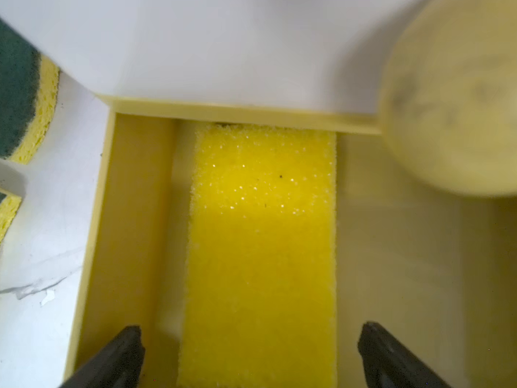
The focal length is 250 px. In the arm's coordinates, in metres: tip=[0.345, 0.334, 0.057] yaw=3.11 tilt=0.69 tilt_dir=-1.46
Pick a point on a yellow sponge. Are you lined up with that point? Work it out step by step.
Yellow sponge: at (263, 257)
Where the gripper would land if lowered straight down: (253, 328)
Offset right in the image: about 0.004 m
Offset up in the image: about 0.028 m
Image right, in the arm's axes = (cos(yaw), sin(yaw)) = (cos(3.11), sin(3.11)) = (-1.000, 0.032)
Image up, in the arm's axes = (-sin(yaw), cos(yaw)) = (-0.032, -1.000)
Move = offset right * image right + offset up * image up = 0.004 * (-1.000, 0.032) + 0.028 * (-0.032, -1.000) = (-0.005, -0.028) m
Goal = tip + move = (0.345, 0.334) + (-0.005, -0.028) = (0.340, 0.306) m
Distance to move = sqrt((-0.005)^2 + (-0.028)^2) = 0.028 m
Lined up (within 0.02 m)? 0.028 >= 0.02, so no
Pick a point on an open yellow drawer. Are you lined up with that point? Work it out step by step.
Open yellow drawer: at (126, 211)
Where the gripper would land if lowered straight down: (253, 328)
Offset right in the image: about -0.051 m
Offset up in the image: about 0.045 m
Image right, in the arm's axes = (cos(yaw), sin(yaw)) = (cos(3.11), sin(3.11)) = (-1.000, 0.032)
Image up, in the arm's axes = (-sin(yaw), cos(yaw)) = (-0.032, -1.000)
Move = offset right * image right + offset up * image up = -0.051 * (-1.000, 0.032) + 0.045 * (-0.032, -1.000) = (0.050, -0.047) m
Goal = tip + move = (0.345, 0.334) + (0.050, -0.047) = (0.395, 0.287) m
Distance to move = sqrt(0.050^2 + (-0.047)^2) = 0.069 m
Lined up (within 0.02 m)? 0.069 >= 0.02, so no
